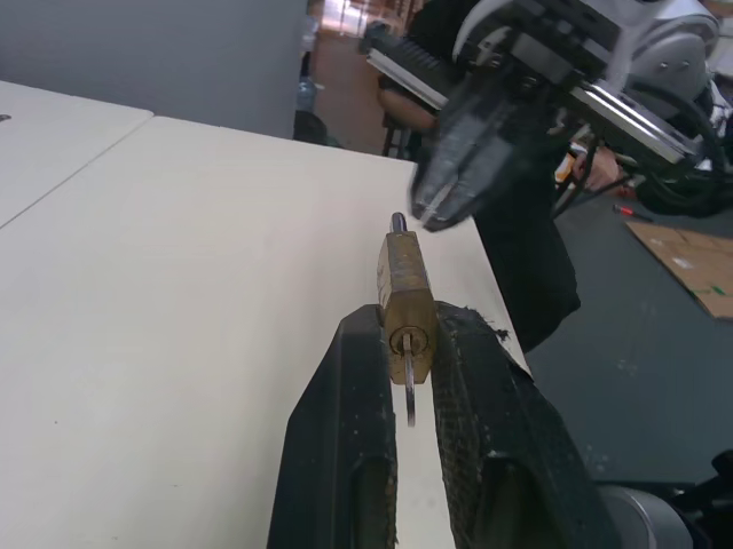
I'd like the distance from the camera to pixel (388,236).
11.1 centimeters
Give the depth of pixel (213,311) relative to the camera.
30.3 centimeters
Between pixel (237,379) and pixel (296,270), what's the distance?
11.5 centimeters
